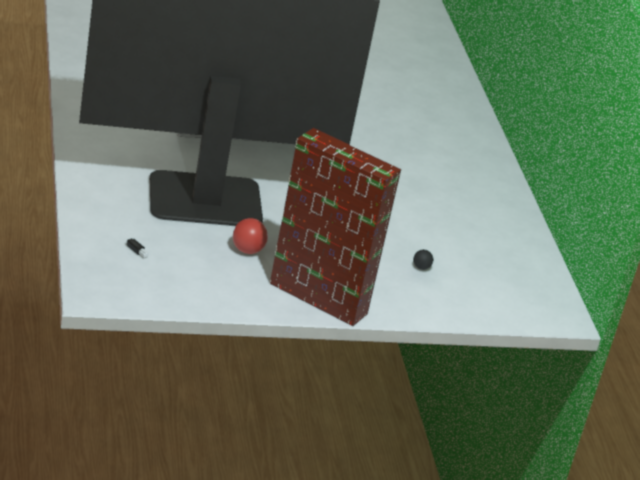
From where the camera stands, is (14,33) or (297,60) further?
(14,33)

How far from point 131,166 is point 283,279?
47.3cm

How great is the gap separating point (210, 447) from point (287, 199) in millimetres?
1187

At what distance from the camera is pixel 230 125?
10.557 feet

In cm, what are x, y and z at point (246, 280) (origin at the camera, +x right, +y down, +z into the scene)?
(-13.6, 7.5, 314.0)

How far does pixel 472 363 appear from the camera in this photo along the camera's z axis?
12.840 feet

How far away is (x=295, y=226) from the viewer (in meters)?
3.054

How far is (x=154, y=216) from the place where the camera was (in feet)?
10.697

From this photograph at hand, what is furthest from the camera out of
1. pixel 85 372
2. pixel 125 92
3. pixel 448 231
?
pixel 85 372

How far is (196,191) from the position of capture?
10.805 feet

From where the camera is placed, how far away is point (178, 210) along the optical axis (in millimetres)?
3278

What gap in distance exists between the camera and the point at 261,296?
3106mm

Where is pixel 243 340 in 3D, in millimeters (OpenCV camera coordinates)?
(-199, 262, 4433)

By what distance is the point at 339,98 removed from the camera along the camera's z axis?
3239 millimetres

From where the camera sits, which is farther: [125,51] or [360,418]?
[360,418]

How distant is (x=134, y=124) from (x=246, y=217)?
0.927ft

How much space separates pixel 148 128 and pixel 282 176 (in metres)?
0.352
